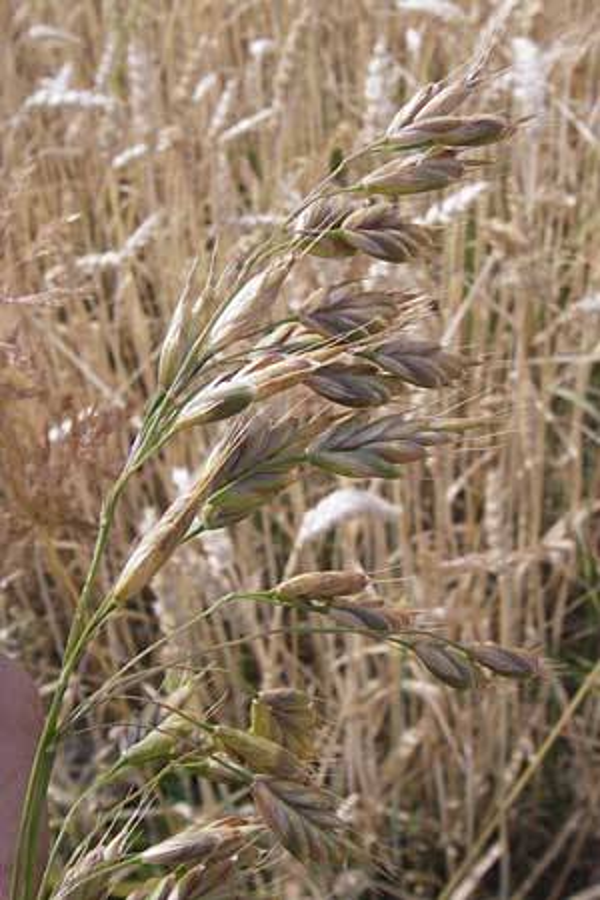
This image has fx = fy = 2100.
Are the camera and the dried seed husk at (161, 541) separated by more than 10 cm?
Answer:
yes
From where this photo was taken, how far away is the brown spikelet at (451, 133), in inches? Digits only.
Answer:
10.3
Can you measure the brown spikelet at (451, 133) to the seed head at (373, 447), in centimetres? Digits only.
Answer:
4.0
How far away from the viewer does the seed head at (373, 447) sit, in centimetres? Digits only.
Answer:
26.0
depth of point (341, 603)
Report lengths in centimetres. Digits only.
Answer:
25.9
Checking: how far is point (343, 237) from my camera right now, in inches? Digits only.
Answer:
10.4
